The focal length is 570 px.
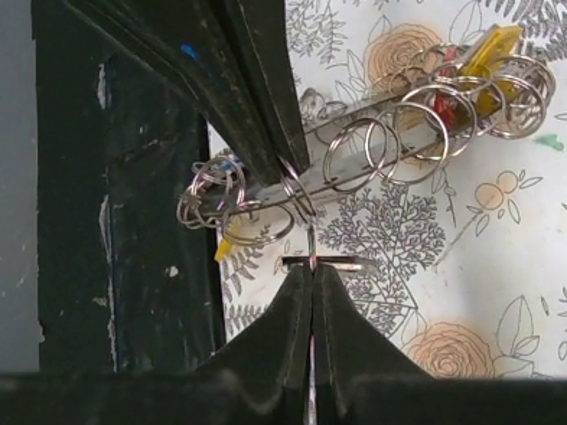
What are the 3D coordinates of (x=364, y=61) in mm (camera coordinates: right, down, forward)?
(41, -77, 285)

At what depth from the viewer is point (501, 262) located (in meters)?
0.24

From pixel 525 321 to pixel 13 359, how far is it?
0.29 meters

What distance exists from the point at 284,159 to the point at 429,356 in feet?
0.46

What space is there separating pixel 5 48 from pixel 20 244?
0.482 feet

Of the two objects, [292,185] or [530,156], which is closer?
[292,185]

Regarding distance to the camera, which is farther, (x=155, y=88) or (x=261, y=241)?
(x=155, y=88)

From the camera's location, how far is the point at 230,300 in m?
0.29

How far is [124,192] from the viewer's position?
1.103ft

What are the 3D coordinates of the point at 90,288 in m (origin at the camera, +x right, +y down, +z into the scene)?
(-0.110, 0.044, 0.332)

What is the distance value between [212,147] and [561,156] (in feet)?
0.58

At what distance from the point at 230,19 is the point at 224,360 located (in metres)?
0.07

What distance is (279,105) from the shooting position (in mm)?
135

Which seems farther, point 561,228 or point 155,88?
point 155,88

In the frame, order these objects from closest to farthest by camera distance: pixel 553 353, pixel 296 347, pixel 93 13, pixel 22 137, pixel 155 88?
pixel 296 347 < pixel 93 13 < pixel 553 353 < pixel 155 88 < pixel 22 137

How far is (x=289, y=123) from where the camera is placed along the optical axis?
139mm

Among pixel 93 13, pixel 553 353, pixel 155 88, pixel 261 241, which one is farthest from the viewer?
pixel 155 88

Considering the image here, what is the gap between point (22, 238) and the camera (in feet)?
1.20

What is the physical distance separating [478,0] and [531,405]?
0.890ft

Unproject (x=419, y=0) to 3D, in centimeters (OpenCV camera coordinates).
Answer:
(6.8, -10.6, 27.8)

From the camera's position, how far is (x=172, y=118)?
0.33 meters

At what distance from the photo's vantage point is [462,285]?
9.63 inches

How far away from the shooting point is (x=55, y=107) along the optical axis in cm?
37.5
